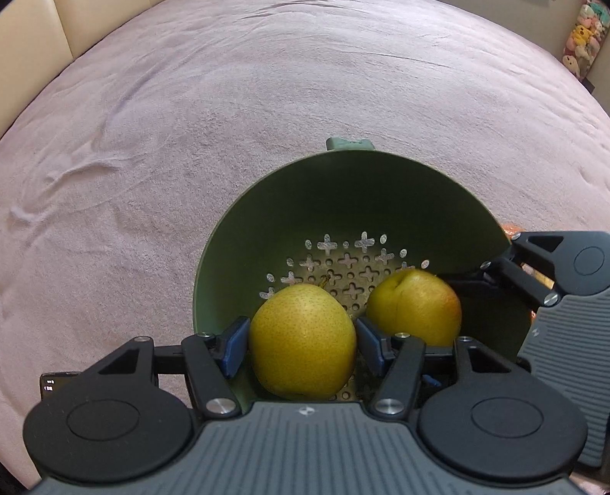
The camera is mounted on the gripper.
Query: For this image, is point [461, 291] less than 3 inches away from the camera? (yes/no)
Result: no
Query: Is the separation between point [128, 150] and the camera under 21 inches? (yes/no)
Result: yes
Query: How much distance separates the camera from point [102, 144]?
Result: Maybe 11.9 inches.
